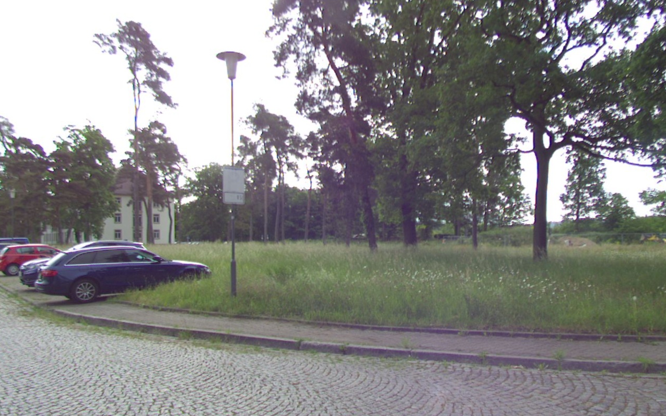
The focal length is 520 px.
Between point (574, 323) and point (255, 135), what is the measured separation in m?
67.1

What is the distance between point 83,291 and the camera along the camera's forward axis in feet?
45.1

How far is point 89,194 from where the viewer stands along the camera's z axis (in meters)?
67.9

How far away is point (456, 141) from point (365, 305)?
1062cm

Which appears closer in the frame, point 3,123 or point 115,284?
point 115,284

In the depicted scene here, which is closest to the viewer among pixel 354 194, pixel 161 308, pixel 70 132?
pixel 161 308

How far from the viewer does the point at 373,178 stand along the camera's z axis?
35.7 metres

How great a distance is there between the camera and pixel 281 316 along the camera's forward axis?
381 inches

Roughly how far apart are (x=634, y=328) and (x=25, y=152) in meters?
70.9

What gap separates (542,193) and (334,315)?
16783 mm

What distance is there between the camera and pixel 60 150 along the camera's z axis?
75.6 m

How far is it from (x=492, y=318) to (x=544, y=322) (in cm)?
81

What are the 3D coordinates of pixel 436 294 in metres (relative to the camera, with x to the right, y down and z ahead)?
(1.85, 1.49, 9.16)

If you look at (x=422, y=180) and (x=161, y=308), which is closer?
(x=161, y=308)

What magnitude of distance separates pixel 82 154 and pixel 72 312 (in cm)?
7602

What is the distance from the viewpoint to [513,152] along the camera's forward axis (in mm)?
23678

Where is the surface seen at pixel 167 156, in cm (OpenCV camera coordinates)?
(-2306, -701, 7444)

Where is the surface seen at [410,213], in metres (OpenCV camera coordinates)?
(6.27, 0.48, 41.54)

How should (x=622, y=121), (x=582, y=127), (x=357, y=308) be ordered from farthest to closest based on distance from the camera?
(x=582, y=127)
(x=622, y=121)
(x=357, y=308)

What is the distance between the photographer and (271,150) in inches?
2809

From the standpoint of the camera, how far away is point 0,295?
56.8ft

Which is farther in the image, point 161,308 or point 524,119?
point 524,119

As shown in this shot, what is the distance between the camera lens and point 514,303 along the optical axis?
8646 millimetres
